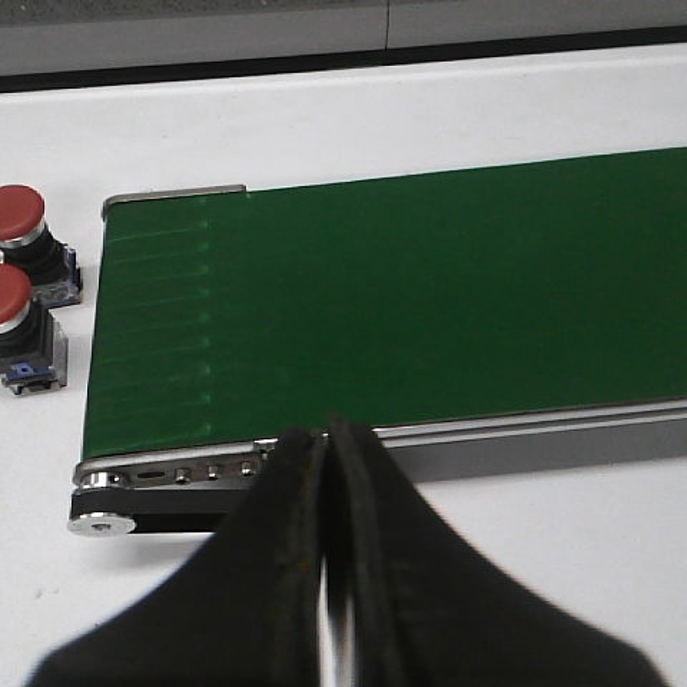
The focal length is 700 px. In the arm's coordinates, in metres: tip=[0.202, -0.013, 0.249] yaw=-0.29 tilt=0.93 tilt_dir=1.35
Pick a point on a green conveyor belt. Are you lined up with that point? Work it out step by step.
Green conveyor belt: pixel (608, 279)
Going straight down, the gripper lands at: (353, 680)
Offset right in the picture: about 0.130 m
Offset up in the picture: about 0.170 m
Picture right, in the arm's axes = (cos(yaw), sin(yaw)) = (cos(-0.29), sin(-0.29)) = (0.958, -0.286)
Picture up, in the arm's axes = (-sin(yaw), cos(yaw)) = (0.286, 0.958)
Move = offset right * picture right + offset up * picture up = 0.130 * (0.958, -0.286) + 0.170 * (0.286, 0.958) = (0.173, 0.126) m
New position = tip + move = (0.202, -0.013) + (0.173, 0.126) = (0.375, 0.113) m
Distance to move = sqrt(0.173^2 + 0.126^2) = 0.214 m
Lined up (within 0.02 m)? 0.214 >= 0.02, so no
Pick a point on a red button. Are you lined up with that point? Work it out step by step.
Red button: pixel (7, 213)
Going straight down, the gripper lands at: (353, 680)
Offset right in the picture: about -0.179 m
Offset up in the picture: about 0.213 m
Picture right, in the arm's axes = (cos(yaw), sin(yaw)) = (cos(-0.29), sin(-0.29)) = (0.958, -0.286)
Picture up, in the arm's axes = (-sin(yaw), cos(yaw)) = (0.286, 0.958)
Move = offset right * picture right + offset up * picture up = -0.179 * (0.958, -0.286) + 0.213 * (0.286, 0.958) = (-0.111, 0.255) m
New position = tip + move = (0.202, -0.013) + (-0.111, 0.255) = (0.091, 0.242) m
Distance to move = sqrt((-0.111)^2 + 0.255^2) = 0.278 m
Lined up (within 0.02 m)? 0.278 >= 0.02, so no
